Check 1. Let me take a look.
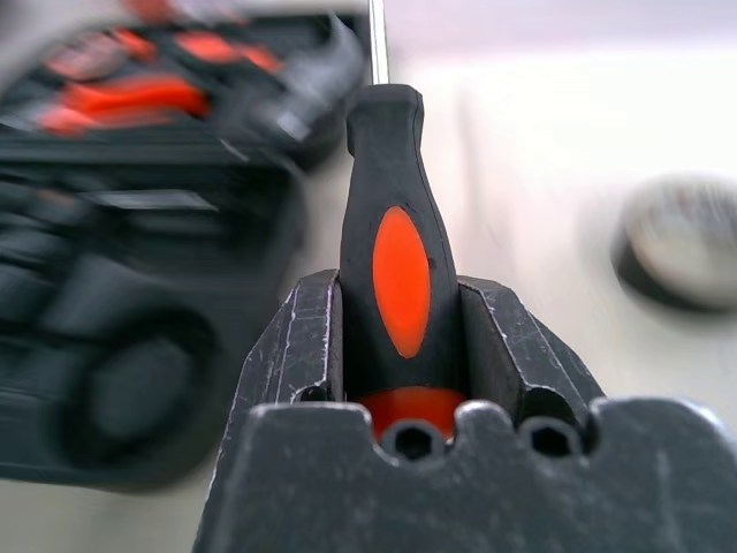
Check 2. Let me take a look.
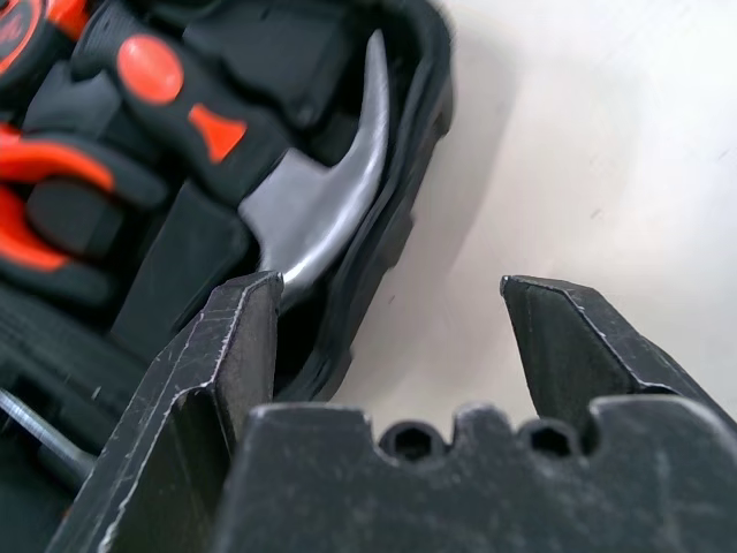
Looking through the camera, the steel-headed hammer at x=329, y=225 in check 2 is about 12 centimeters away.
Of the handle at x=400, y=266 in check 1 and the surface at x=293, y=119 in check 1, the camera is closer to the handle at x=400, y=266 in check 1.
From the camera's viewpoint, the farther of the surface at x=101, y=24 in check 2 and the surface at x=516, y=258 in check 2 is the surface at x=101, y=24 in check 2.
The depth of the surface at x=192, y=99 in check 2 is 14 centimeters.
